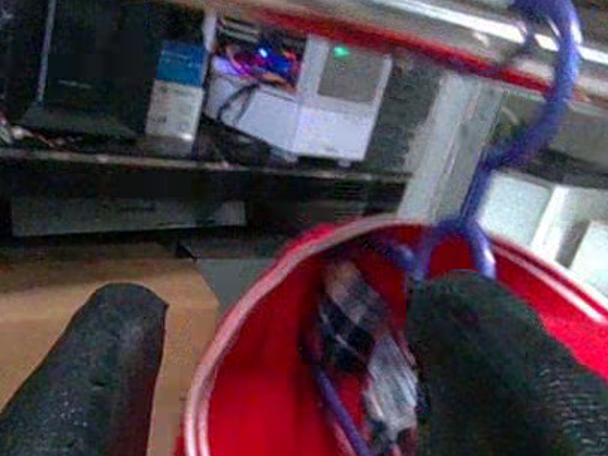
Tell me if point x=389, y=431 is beyond 6 inches from the camera.
=> yes
Under 20 inches from the camera, point x=263, y=371?
=> yes
Quick one: depth of point x=0, y=148?
=> roughly 29.6 inches
Please report the distance between the lens and point x=45, y=289.
=> roughly 38.5 inches
If I'm looking through this camera, how far away is point x=253, y=422?
=> roughly 10.3 inches
which is nearer, point x=462, y=229 or point x=427, y=343
=> point x=427, y=343
Please estimate how far point x=263, y=371 lies from point x=389, y=431.
=> roughly 2.3 inches
